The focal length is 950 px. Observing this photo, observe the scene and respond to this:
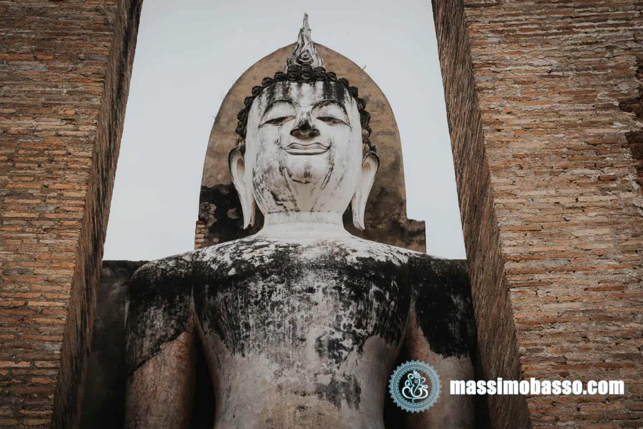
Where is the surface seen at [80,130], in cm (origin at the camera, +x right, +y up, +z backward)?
(-172, 59, -674)

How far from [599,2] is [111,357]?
181 inches

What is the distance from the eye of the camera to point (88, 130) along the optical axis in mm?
6752

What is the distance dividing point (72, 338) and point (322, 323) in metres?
1.66

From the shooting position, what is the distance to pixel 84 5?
24.4 feet

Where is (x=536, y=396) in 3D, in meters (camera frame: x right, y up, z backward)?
(1.22, -1.04, -5.42)

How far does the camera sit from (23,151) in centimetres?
663

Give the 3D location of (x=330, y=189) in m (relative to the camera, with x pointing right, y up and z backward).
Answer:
(0.07, 0.19, -7.16)

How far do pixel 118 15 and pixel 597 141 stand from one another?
3.81 metres

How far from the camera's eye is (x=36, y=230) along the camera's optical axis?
629 centimetres

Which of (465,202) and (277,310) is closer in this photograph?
(277,310)

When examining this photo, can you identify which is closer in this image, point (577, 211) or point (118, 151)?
point (577, 211)

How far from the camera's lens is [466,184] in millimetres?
7490

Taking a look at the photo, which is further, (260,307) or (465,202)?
(465,202)

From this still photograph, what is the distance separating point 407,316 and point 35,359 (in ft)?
8.09

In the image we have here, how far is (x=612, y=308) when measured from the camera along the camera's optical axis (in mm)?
5745

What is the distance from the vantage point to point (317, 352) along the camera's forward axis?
603 cm

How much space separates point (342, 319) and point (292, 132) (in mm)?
1703

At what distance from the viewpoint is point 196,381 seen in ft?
21.3

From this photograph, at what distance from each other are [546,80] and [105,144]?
3331 mm

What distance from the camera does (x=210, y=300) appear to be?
6.43 metres
